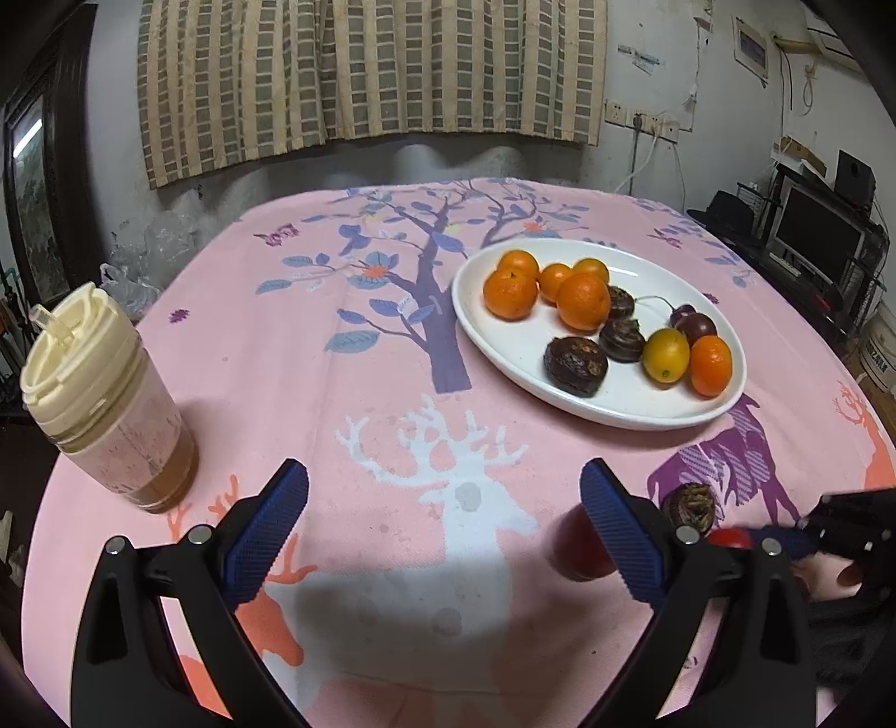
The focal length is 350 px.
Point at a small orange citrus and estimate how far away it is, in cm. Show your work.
Pixel: (508, 292)
Edge pixels: (484, 283), (534, 305)
Size in the image = √((534 - 484)² + (305 - 283)²) = 55 px
Physical size ≈ 4.2 cm
Depth = focal length · physical size / size in the image = 350 · 4.2 / 55 = 26.7 cm
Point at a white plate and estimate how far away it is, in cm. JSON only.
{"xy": [626, 400], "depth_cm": 20.7}
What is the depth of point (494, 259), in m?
0.314
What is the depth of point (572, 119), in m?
0.744
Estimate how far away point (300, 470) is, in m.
0.104
